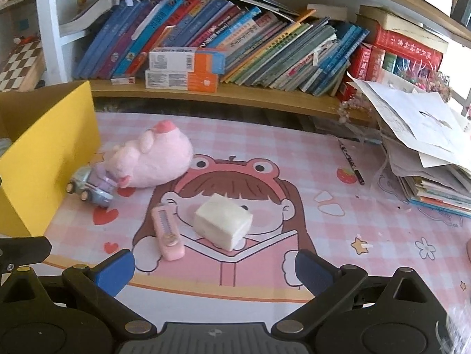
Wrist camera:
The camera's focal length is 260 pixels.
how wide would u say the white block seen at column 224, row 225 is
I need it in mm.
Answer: 58 mm, roughly.
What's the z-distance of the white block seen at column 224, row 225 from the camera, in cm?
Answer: About 26.2 cm from the camera.
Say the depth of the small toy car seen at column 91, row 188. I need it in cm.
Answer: It's roughly 27.4 cm from the lens.
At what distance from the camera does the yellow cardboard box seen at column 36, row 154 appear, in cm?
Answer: I'd say 24.3 cm.
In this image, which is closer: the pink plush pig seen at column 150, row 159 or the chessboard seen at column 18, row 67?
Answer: It looks like the pink plush pig is nearer.
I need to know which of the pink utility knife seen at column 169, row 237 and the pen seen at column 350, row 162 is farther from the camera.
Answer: The pen is the more distant one.
